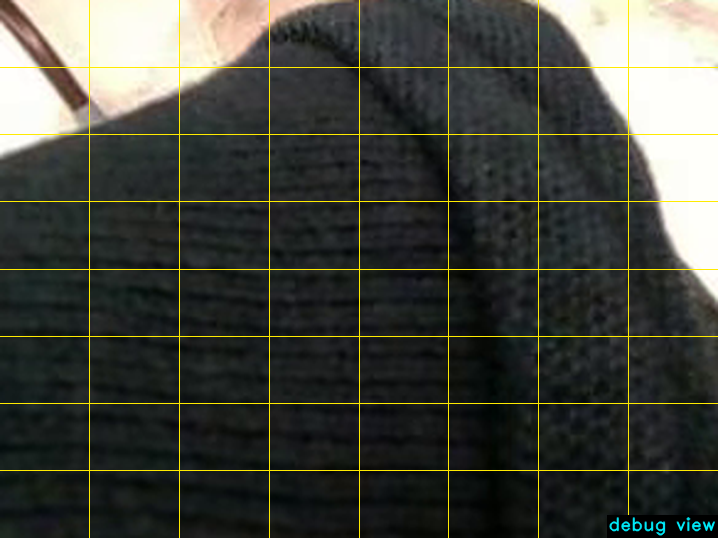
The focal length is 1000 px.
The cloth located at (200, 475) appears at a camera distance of 2.7 in.
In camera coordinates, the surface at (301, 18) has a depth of 2.9 in.
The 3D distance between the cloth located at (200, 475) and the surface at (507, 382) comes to 0.9 in.
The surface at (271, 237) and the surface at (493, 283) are 0.6 in apart.
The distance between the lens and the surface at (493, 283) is 2.4 in.
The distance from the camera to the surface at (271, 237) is 2.5 in.
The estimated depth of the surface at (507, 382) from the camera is 2.4 in.
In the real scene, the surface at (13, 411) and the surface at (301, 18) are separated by 1.4 in, point to point.
